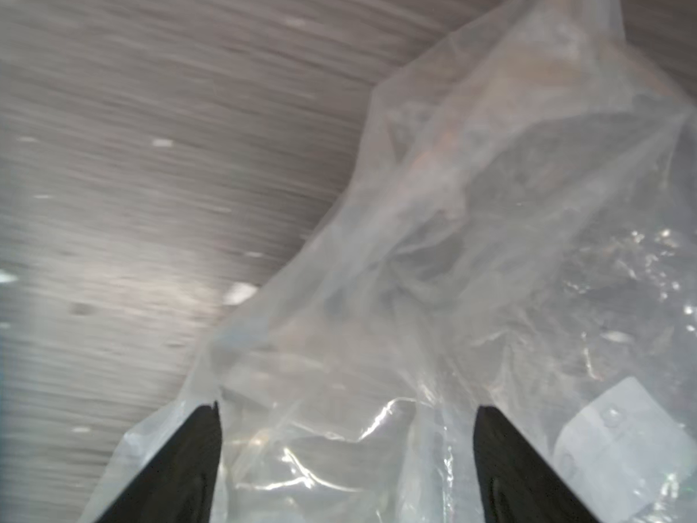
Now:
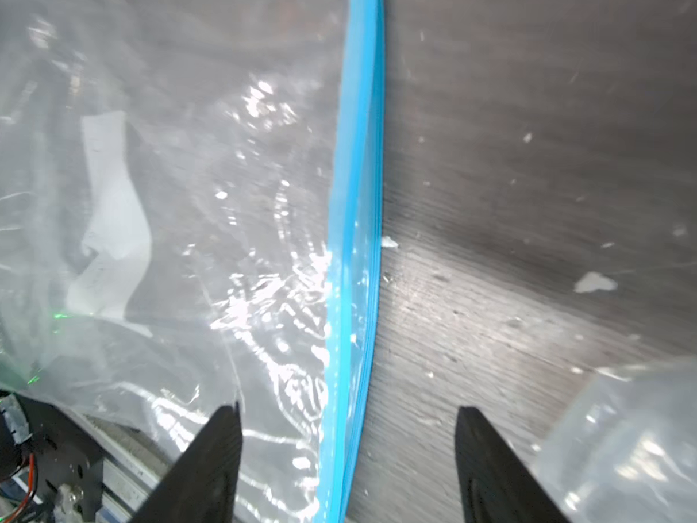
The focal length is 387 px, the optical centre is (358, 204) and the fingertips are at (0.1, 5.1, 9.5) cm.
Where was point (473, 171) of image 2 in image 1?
[103, 181]
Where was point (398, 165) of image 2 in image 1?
out of view
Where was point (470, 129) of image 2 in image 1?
[93, 128]
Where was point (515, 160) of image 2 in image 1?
[153, 168]
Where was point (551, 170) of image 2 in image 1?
[193, 179]
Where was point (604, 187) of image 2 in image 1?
[247, 197]
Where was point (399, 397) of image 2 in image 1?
[42, 467]
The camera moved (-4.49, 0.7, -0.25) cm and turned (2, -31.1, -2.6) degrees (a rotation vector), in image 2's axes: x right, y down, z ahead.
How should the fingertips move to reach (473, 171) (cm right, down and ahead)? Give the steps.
Same point in image 1: (103, 181)
Lens distortion: small
Without the rotation = (103, 181) rotated by (-2, 31.1, 2.6) degrees = (343, 192)
Disparity in x = 343 - 473 = -130 px
Pixels from centre = 343 - 358 = -15 px
Depth = (focal length * move right - pixels from centre * move ahead) / disparity = (387 * (-4.49) - (-15) * (-0.25)) / (-130) = (-1737.63 - 3.75) / (-130) = -1741.38 / (-130) = 13.4 cm
Right of the camera = (x - centre x) * depth / focal length = (473 - 358) * 13.4 / 387 = 4.0 cm
Down from the camera = (y - centre y) * depth / focal length = (171 - 204) * 13.4 / 387 = -1.1 cm
Offset = (right, down, depth) - fingertips = (4.0, -1.1, 13.4) - (0.1, 5.1, 9.5) = (3.9, -6.2, 3.9) cm
Between the fingers? no
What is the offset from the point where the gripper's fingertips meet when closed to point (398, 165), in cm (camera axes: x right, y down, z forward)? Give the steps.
Same point in image 1: out of view, so can't triangulate
Depth by eye ≈ 14.6 cm
Right of the camera = (x - centre x) * depth / focal length = (398 - 358) * 14.6 / 387 = 1.5 cm
Down from the camera = (y - centre y) * depth / focal length = (165 - 204) * 14.6 / 387 = -1.5 cm
Offset = (right, down, depth) - fingertips = (1.5, -1.5, 14.6) - (0.1, 5.1, 9.5) = (1.4, -6.6, 5.1) cm
Between the fingers? no
